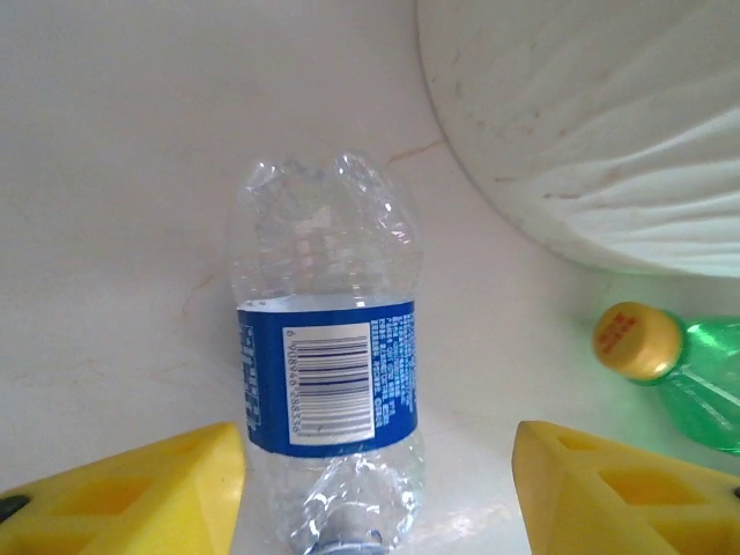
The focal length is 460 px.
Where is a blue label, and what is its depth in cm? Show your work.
Location: (330, 375)
Endpoints: (245, 385), (414, 377)
Size in pixels = sqrt((414 - 245)^2 + (385 - 377)^2) = 169 px
Physical size ≈ 5.1 cm
Depth = focal length * physical size / size in pixels = 460 * 5.1 / 169 = 13.9 cm
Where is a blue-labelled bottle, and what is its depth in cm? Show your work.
Location: (325, 245)
Endpoints: (242, 361), (414, 349)
Size in pixels = sqrt((414 - 242)^2 + (361 - 349)^2) = 172 px
Physical size ≈ 5.2 cm
Depth = focal length * physical size / size in pixels = 460 * 5.2 / 172 = 13.9 cm
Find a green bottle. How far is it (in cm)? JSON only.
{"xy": [687, 359], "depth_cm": 17.7}
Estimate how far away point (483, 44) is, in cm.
14.8
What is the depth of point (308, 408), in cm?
12.7
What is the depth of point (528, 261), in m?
0.207
